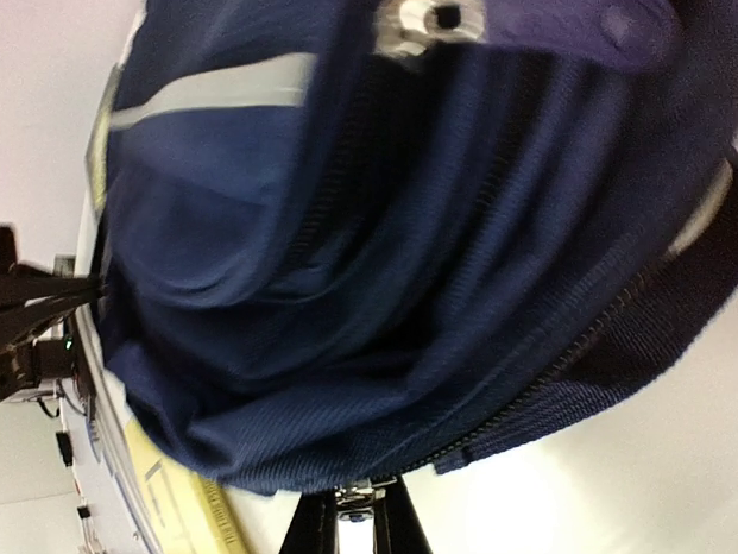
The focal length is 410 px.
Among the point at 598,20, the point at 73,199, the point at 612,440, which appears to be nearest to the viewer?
the point at 598,20

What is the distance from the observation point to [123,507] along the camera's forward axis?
1.267ft

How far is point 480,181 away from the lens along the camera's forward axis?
3.52 inches

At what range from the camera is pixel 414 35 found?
0.293 ft

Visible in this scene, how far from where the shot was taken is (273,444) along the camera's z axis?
82 mm

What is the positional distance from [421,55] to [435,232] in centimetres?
4.4

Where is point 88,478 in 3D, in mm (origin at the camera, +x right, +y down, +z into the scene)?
(-523, 376, 576)

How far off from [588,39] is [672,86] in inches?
0.93

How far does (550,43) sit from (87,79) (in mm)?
609

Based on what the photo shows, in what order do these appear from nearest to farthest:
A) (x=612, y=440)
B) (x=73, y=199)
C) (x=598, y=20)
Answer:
1. (x=598, y=20)
2. (x=612, y=440)
3. (x=73, y=199)

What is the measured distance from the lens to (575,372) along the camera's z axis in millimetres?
88

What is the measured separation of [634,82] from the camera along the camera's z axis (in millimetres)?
76

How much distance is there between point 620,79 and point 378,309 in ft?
0.268

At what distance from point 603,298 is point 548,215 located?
0.022 metres

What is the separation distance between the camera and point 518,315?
0.088 m

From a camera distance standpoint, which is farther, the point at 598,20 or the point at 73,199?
the point at 73,199

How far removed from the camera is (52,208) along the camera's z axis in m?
0.509

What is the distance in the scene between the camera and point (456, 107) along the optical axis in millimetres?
88

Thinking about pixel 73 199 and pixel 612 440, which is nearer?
pixel 612 440

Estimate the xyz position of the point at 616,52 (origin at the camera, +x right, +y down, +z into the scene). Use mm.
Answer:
(59, -53, 75)

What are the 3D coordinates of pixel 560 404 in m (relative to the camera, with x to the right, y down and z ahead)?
(0.048, 0.032, 0.091)

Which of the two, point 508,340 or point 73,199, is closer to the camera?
point 508,340
